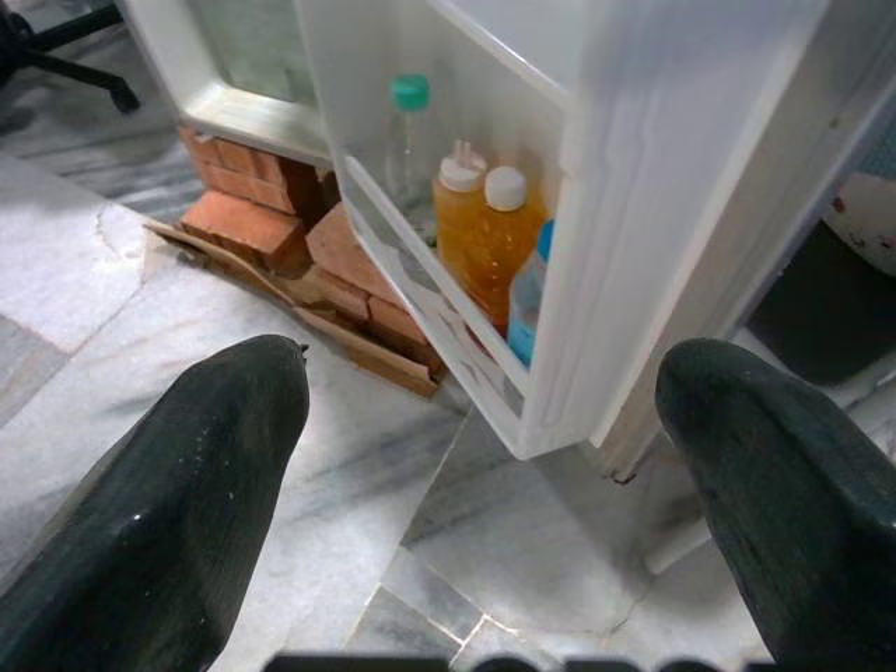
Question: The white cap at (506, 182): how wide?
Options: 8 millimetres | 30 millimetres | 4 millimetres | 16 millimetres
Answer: 30 millimetres

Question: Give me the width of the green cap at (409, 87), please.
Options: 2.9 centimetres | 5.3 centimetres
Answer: 2.9 centimetres

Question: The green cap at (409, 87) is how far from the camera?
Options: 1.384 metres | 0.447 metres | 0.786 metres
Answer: 0.447 metres

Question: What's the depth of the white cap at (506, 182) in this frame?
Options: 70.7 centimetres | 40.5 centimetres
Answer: 40.5 centimetres

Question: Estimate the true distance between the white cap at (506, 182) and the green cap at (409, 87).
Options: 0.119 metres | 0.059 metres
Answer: 0.119 metres

